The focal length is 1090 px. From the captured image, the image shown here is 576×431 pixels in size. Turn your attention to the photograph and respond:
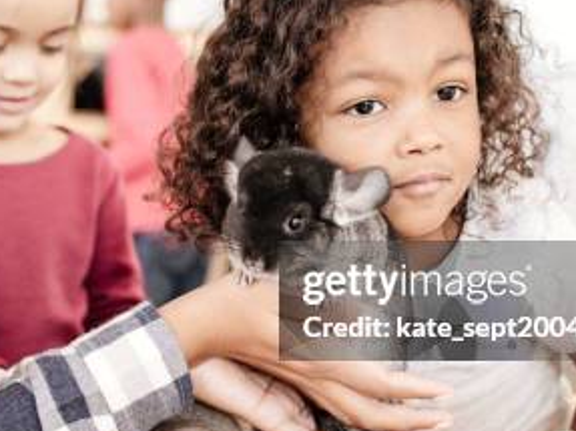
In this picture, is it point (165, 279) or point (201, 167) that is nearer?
point (201, 167)

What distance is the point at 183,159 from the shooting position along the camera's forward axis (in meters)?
0.81

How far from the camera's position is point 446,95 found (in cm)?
73

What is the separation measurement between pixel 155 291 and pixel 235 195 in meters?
1.23

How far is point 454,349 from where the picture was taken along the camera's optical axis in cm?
72

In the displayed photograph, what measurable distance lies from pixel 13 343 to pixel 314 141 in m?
0.49

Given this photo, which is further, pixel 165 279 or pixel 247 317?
pixel 165 279

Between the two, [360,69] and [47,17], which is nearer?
[360,69]

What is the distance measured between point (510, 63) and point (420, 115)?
0.15m

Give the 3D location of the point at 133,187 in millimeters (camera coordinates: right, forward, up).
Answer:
(-296, 2081, 54)

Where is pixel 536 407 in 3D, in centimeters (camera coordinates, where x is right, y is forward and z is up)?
(17, 80, -13)

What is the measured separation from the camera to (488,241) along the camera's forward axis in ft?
2.43

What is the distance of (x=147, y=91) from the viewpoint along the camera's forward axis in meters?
2.12

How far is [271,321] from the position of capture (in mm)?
694

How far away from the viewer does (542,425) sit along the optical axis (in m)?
0.80

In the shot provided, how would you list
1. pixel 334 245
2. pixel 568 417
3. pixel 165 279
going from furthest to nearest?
1. pixel 165 279
2. pixel 568 417
3. pixel 334 245

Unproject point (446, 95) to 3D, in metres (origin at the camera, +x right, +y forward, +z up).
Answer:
(0.10, 0.73, 0.08)

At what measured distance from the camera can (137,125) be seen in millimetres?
2073

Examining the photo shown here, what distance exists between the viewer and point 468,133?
734 millimetres

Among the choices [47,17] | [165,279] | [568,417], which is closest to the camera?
[568,417]

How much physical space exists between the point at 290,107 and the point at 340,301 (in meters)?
0.15

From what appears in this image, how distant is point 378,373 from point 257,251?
4.1 inches

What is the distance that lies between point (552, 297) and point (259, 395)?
0.66 ft
